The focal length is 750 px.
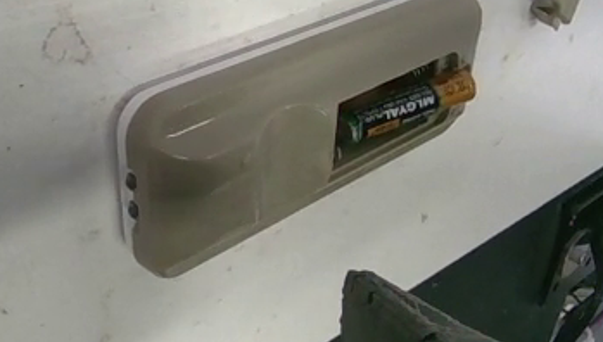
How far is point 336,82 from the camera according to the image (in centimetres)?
20.0

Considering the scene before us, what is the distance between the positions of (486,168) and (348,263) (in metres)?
0.092

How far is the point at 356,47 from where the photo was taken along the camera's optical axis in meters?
0.206

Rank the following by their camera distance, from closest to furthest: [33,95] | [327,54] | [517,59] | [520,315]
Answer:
[33,95]
[327,54]
[517,59]
[520,315]

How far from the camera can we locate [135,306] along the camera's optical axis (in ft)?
0.673

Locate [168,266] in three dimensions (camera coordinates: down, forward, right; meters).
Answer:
(0.024, 0.185, -0.034)

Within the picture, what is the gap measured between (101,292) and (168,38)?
6.9cm

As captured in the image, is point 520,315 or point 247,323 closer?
point 247,323

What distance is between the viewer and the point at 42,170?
162 mm

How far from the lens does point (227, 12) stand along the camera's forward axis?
7.42 inches

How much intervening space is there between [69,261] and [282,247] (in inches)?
3.39

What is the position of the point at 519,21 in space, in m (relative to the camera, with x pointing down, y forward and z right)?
(-0.057, 0.311, 0.081)

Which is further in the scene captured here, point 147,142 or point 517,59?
point 517,59

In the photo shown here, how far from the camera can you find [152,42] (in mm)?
173

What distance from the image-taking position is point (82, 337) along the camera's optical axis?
0.194m

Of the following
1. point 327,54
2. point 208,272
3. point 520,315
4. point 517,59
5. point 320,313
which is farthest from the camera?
point 520,315

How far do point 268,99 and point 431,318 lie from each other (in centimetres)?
8.4

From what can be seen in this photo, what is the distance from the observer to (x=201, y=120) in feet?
0.567

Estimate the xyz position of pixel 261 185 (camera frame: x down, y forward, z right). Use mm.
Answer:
(4, 192, -11)

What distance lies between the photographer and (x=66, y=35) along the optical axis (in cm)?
15.4

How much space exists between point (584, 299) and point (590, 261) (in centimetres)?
3.9

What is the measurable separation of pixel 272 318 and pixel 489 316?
198 mm
